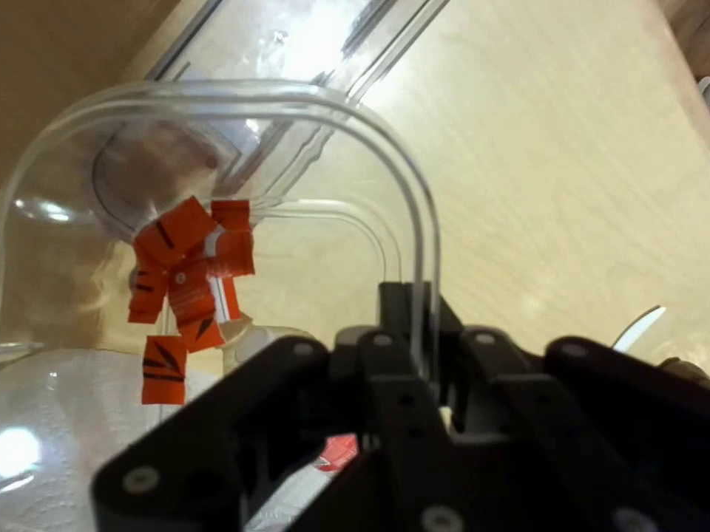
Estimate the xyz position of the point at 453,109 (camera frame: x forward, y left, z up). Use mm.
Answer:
(346, -61, 98)

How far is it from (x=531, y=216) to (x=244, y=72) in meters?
0.23

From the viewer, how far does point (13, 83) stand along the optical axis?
0.25 m

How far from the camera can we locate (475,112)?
352 millimetres

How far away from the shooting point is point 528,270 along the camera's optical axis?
416mm

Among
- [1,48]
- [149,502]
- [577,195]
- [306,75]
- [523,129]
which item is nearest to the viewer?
[149,502]

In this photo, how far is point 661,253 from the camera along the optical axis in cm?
46.0

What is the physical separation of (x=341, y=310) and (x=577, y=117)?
0.21 metres

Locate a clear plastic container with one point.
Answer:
[21, 166]

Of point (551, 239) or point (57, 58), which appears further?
point (551, 239)

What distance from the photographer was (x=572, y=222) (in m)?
0.41

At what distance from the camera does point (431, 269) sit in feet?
0.49

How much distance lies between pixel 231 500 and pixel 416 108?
293mm

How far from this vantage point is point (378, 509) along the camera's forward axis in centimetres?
8.0

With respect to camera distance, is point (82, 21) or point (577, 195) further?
point (577, 195)

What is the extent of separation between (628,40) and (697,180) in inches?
5.42

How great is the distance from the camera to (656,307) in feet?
1.58

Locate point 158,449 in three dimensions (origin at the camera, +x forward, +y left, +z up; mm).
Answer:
(87, 32, -30)
